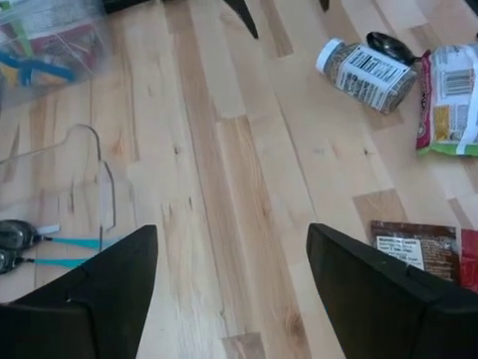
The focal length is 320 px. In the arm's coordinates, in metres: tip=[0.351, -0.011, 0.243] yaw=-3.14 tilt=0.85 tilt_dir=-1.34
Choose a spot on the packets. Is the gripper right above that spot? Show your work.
Packets: at (410, 244)
Going straight down, the gripper lands at: (282, 310)
Offset right in the picture ≈ 0.133 m
Offset up in the picture ≈ 0.058 m
Picture right, in the arm's axes = (cos(yaw), sin(yaw)) = (cos(-3.14), sin(-3.14)) = (-1.000, -0.002)
Picture up, in the arm's axes = (-sin(yaw), cos(yaw)) = (0.002, -1.000)
Move = offset right × picture right + offset up × picture up = 0.133 × (-1.000, -0.002) + 0.058 × (0.002, -1.000) = (-0.133, -0.058) m
Target = tip + move = (0.351, -0.011) + (-0.133, -0.058) = (0.218, -0.069) m
Length of the move = √((-0.133)² + (-0.058)²) = 0.145 m
Lined up (within 0.02 m)? 0.145 ≥ 0.02, so no
